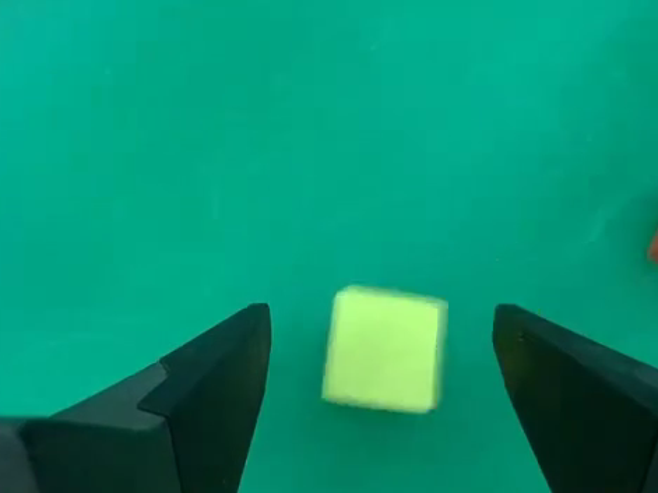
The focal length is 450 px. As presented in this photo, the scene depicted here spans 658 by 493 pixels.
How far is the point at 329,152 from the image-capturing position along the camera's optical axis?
17.0cm

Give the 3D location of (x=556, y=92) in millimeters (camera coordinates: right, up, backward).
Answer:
(91, 62, -179)

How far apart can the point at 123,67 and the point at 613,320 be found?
0.206 meters

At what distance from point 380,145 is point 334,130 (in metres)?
0.018

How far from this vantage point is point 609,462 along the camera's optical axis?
6.6 cm

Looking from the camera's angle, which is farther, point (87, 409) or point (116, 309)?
point (116, 309)

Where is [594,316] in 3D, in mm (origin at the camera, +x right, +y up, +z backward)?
(93, -24, -155)

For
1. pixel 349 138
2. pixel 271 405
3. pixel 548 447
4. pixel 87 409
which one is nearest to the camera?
pixel 87 409

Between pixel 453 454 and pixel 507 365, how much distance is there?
6.2cm

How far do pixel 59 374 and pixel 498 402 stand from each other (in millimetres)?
145

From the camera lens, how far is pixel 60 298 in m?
0.155

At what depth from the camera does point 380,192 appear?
166mm

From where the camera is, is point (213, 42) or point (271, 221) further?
point (213, 42)

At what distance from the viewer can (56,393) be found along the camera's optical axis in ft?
0.483

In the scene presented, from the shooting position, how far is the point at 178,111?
6.86 inches

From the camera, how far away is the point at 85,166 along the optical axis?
6.59 inches

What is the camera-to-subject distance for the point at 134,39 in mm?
182

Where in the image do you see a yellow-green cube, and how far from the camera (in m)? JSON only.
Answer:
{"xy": [382, 349], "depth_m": 0.125}
